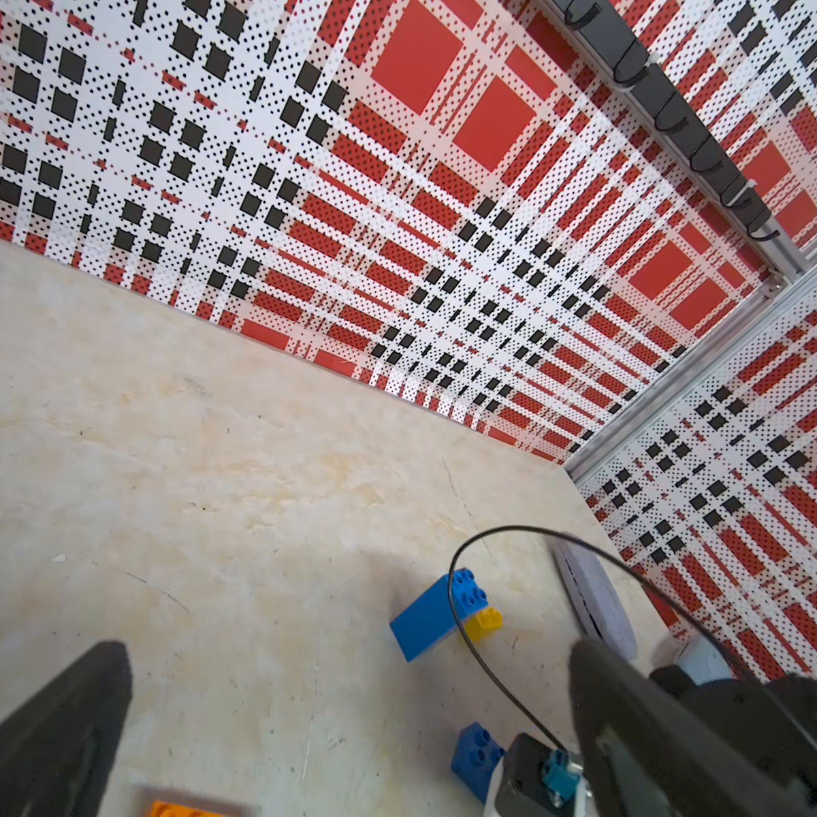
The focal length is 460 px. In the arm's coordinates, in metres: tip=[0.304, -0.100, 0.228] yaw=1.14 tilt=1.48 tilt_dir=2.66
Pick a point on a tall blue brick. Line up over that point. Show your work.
Tall blue brick: at (422, 625)
Going straight down, the gripper lands: below the image
Gap right in the image ≈ 0.182 m
Gap up in the image ≈ 0.167 m
Image right, in the arm's axes = (cos(yaw), sin(yaw)) = (cos(1.14), sin(1.14)) = (0.418, 0.909)
Image up, in the arm's axes = (-sin(yaw), cos(yaw)) = (-0.909, 0.418)
Move = gap right × image right + gap up × image up = 0.182 × (0.418, 0.909) + 0.167 × (-0.909, 0.418) = (-0.076, 0.235) m
Goal = tip + move = (0.304, -0.100) + (-0.076, 0.235) = (0.228, 0.135) m
Length of the move = √((-0.076)² + 0.235²) = 0.247 m
Lined up before moving (within 0.02 m)? 0.247 ≥ 0.02, so no
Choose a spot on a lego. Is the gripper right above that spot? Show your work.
Lego: at (476, 756)
Going straight down, the gripper lands: below the image
Gap right in the image ≈ 0.227 m
Gap up in the image ≈ 0.095 m
Image right, in the arm's axes = (cos(yaw), sin(yaw)) = (cos(1.14), sin(1.14)) = (0.418, 0.909)
Image up, in the arm's axes = (-sin(yaw), cos(yaw)) = (-0.909, 0.418)
Move = gap right × image right + gap up × image up = 0.227 × (0.418, 0.909) + 0.095 × (-0.909, 0.418) = (0.009, 0.246) m
Goal = tip + move = (0.304, -0.100) + (0.009, 0.246) = (0.313, 0.146) m
Length of the move = √(0.009² + 0.246²) = 0.246 m
Lined up (within 0.02 m)? 0.246 ≥ 0.02, so no
